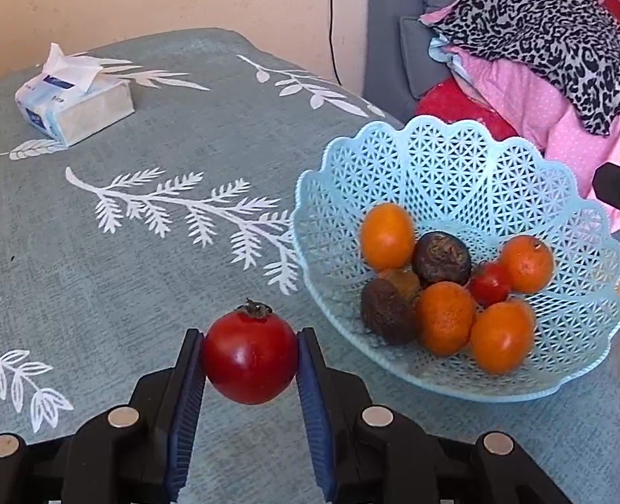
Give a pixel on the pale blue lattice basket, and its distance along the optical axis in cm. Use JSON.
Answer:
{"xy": [451, 173], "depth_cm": 29.5}

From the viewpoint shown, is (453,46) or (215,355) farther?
(453,46)

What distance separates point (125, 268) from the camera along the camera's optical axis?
0.245 m

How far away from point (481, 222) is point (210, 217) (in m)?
0.204

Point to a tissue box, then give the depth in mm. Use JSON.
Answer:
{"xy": [76, 102], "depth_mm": 321}

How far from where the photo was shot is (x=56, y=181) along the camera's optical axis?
0.299 m

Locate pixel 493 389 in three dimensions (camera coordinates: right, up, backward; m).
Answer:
(0.086, -0.063, -0.165)

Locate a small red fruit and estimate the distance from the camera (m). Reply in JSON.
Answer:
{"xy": [490, 282], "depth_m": 0.223}

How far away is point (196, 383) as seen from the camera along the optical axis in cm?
10.0

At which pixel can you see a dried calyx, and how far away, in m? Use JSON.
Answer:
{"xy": [256, 309], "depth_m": 0.115}

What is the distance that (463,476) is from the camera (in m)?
0.069

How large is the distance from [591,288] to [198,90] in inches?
17.01

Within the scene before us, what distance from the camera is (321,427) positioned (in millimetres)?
81

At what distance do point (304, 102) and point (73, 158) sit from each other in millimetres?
242

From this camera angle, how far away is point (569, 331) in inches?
7.85

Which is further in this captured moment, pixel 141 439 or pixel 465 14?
pixel 465 14

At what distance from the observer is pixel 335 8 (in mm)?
1340

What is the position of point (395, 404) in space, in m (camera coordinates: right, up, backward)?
(0.046, -0.078, -0.195)

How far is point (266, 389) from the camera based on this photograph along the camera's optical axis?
0.111 meters

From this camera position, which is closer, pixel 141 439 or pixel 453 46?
pixel 141 439
